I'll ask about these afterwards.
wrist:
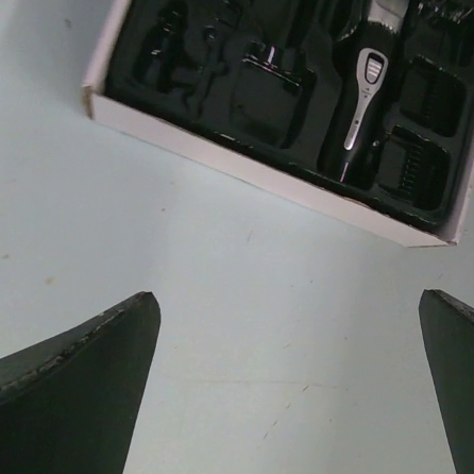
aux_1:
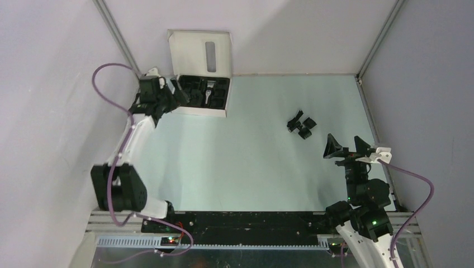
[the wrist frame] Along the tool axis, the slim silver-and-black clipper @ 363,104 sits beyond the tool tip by 0.207 m.
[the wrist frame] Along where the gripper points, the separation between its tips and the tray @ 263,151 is 0.154 m.
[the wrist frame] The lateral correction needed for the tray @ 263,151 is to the left.
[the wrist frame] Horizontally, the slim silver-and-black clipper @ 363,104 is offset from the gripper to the right.
